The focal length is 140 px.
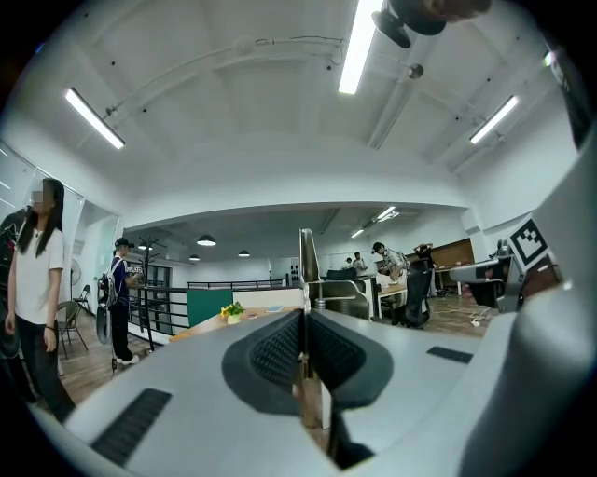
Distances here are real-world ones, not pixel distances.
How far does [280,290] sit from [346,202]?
1.557 metres

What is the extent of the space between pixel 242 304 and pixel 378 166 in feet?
10.206

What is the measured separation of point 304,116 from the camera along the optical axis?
78.89 inches

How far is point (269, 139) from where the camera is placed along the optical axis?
231.8cm

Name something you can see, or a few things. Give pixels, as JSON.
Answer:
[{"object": "utensil", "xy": [309, 255]}]

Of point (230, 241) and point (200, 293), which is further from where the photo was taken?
point (230, 241)

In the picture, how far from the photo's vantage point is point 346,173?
7.070 ft

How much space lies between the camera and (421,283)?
1.334 m

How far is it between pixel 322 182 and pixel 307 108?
1.346 meters

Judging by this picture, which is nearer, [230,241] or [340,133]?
[340,133]

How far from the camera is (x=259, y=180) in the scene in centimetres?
208.4

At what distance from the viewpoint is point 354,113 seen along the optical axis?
6.126ft

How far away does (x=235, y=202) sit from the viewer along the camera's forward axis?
1.965m

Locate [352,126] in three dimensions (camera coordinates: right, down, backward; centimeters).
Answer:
(99.2, -210.8, -211.9)

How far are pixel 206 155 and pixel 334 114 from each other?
249.8 centimetres

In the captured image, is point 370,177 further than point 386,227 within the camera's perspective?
No

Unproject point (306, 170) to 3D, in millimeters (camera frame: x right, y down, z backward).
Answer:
(120, -1123, -2155)

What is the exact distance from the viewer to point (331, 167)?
7.161 ft
